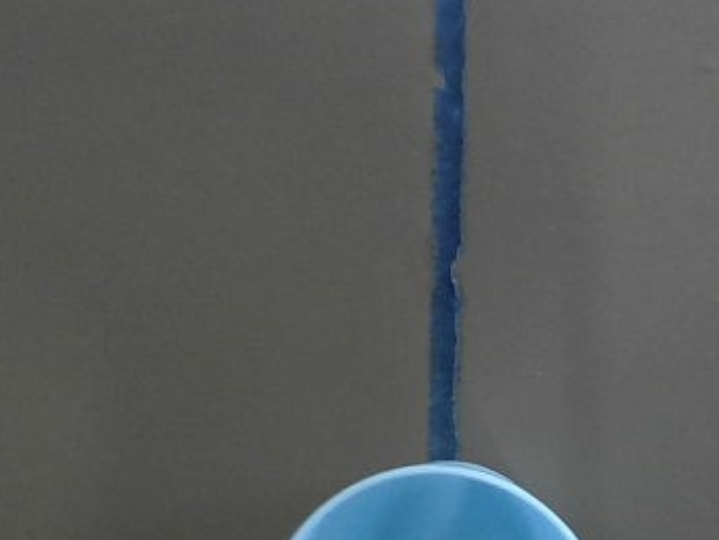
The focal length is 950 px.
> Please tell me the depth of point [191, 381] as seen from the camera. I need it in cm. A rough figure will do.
30 cm.
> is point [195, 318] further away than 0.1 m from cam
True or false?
True.
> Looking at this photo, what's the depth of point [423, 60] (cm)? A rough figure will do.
30 cm.
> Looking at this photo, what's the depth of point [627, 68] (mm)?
286 mm.
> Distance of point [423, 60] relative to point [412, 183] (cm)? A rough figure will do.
4 cm.
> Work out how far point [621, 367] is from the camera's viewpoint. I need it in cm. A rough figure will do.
28 cm.
